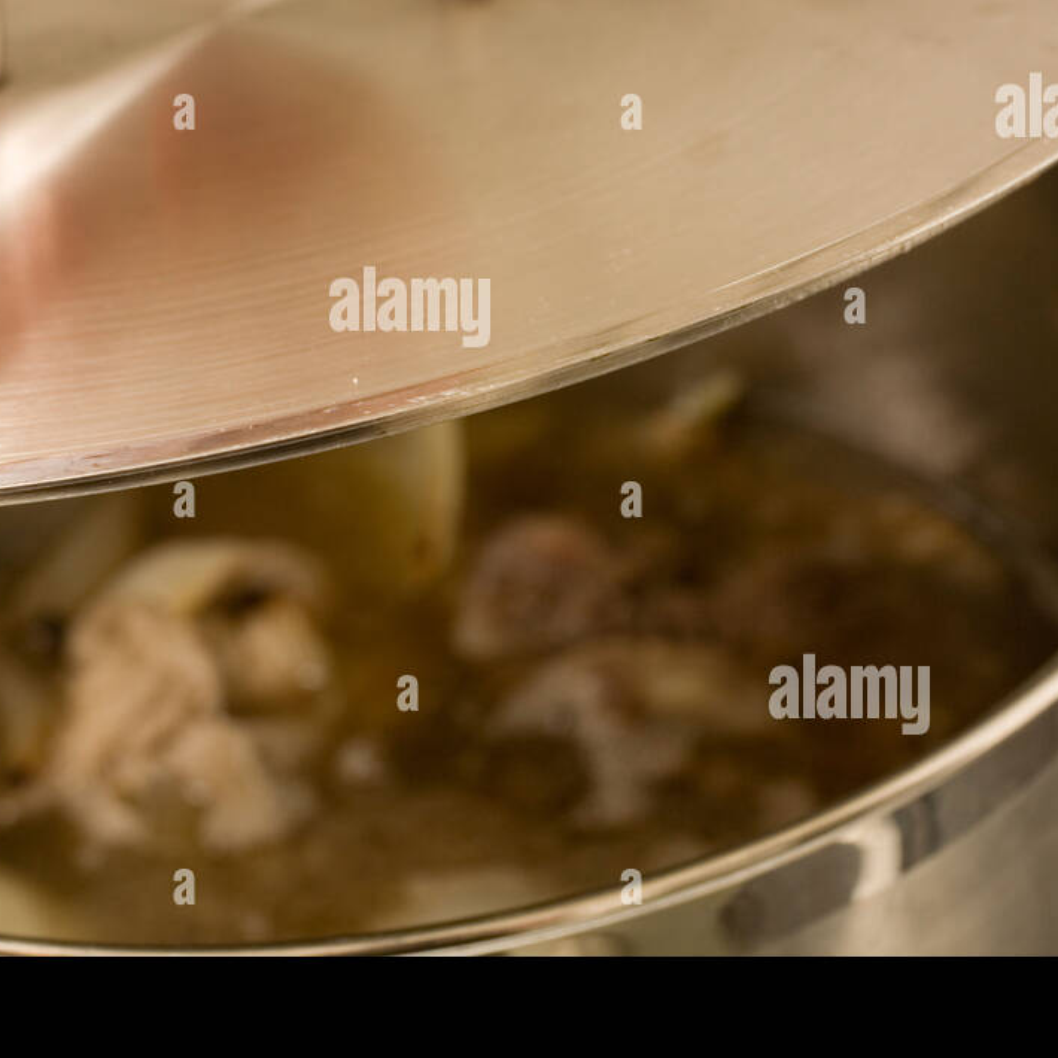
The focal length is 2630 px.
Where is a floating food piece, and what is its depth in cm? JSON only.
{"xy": [189, 701], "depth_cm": 43.8}
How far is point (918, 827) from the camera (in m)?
0.313
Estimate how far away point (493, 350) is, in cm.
27.7
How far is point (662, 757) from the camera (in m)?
0.430
